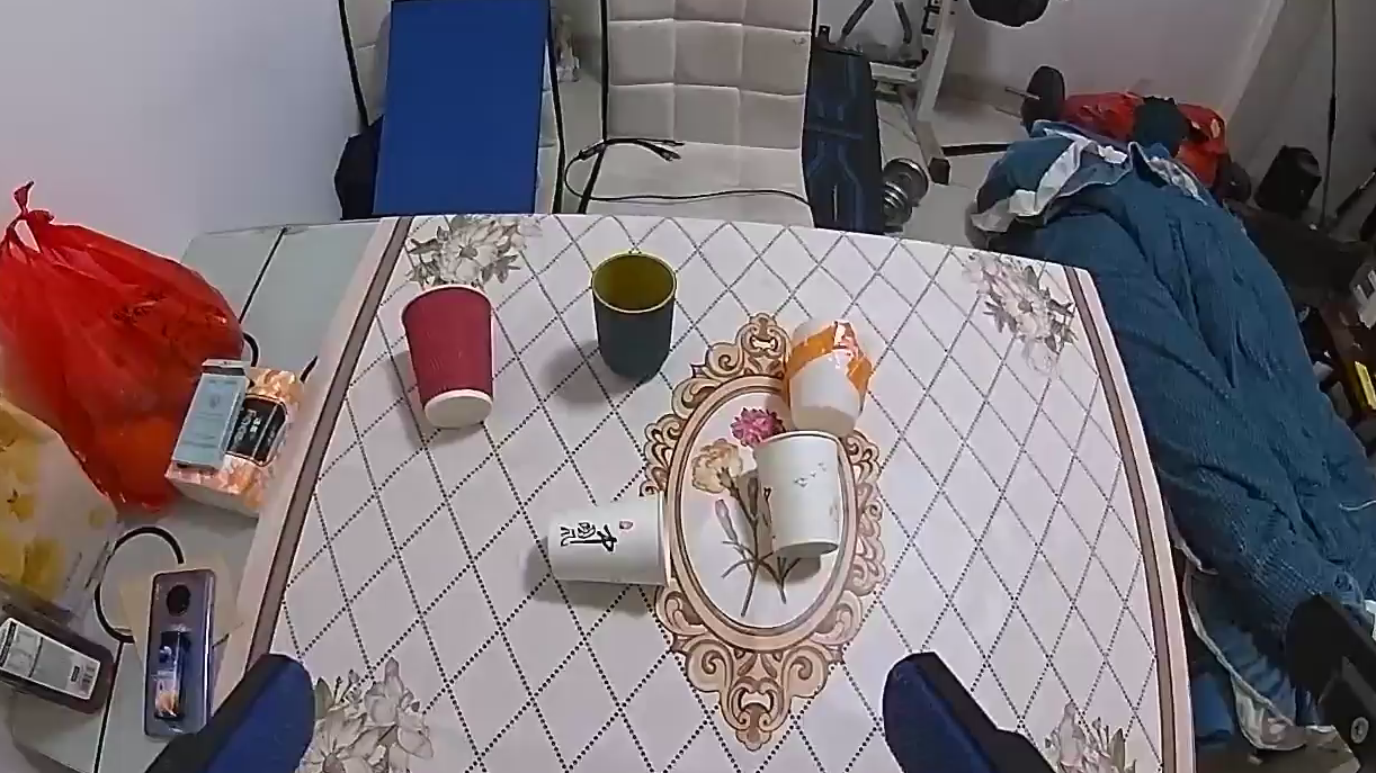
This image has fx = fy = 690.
To reach the red plastic bag at (107, 333), the orange-and-white cup at (827, 363) would have to move horizontally in the image, toward the left.
If the robot picked up the red paper cup at (452, 317), it would carry it to the orange-and-white cup at (827, 363) by moving it to the right in the frame.
For the dark green cup at (633, 287) to get to the red plastic bag at (107, 333), it must be dragged across the image to the left.
